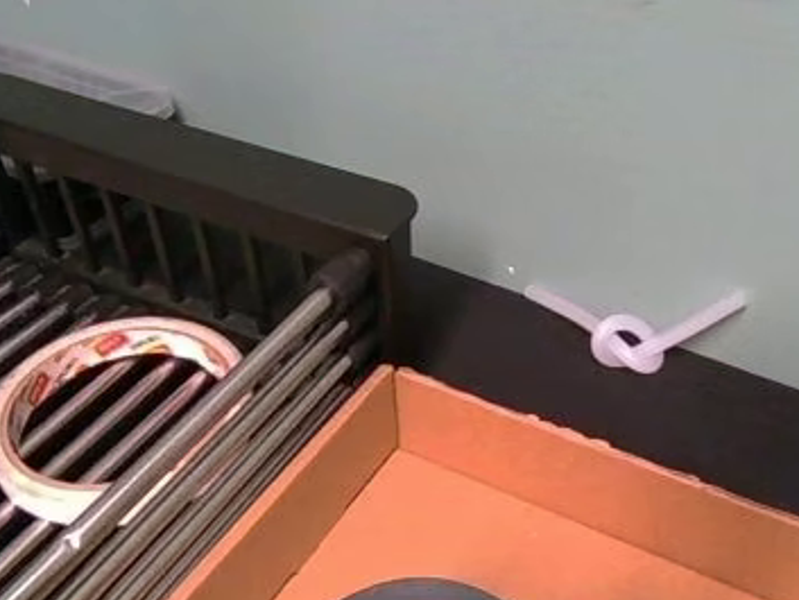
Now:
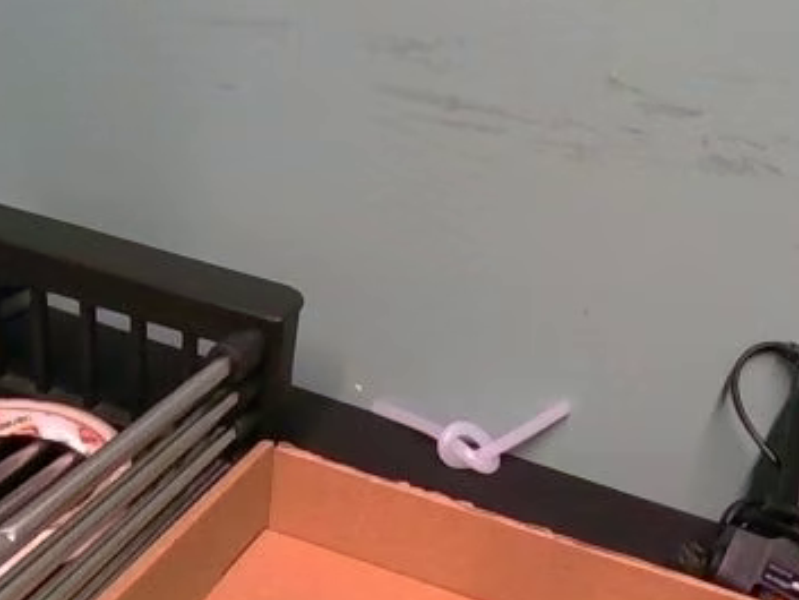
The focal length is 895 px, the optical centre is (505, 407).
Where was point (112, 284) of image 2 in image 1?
[213, 197]
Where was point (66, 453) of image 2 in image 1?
[198, 372]
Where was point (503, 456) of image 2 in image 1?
[668, 351]
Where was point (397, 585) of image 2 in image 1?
[531, 520]
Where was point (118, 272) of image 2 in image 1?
[218, 185]
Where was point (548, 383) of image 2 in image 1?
[720, 271]
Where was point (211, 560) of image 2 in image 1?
[330, 499]
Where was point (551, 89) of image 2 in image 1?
out of view
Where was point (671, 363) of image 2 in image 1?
out of view
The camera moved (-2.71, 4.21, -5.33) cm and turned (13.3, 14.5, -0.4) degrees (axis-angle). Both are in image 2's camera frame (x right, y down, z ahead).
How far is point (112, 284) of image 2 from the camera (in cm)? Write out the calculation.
In image 1: (213, 197)
Lens distortion: small
Without the rotation = (213, 197) rotated by (-13.3, -14.5, 0.4) degrees = (-53, 394)
Parallax in x = -53 - 112 = -165 px
Pixels from centre = -53 - 505 = -558 px
Depth = (focal length × move right - pixels from centre × move ahead) / parallax = (895 × (-2.71) - (-558) × (-5.33)) / (-165) = (-2425.45 - 2974.14) / (-165) = -5399.59 / (-165) = 32.7 cm
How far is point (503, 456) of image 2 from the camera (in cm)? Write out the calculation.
In image 1: (668, 351)
Lens distortion: small
Without the rotation = (668, 351) rotated by (-13.3, -14.5, 0.4) degrees = (439, 561)
Parallax in y = 561 - 456 = 105 px
Pixels from centre = 561 - 407 = 154 px
Depth = (focal length × move down - pixels from centre × move ahead) / parallax = (895 × 4.21 - 154 × (-5.33)) / 105 = (3767.95 - (-820.82)) / 105 = 4588.77 / 105 = 43.7 cm
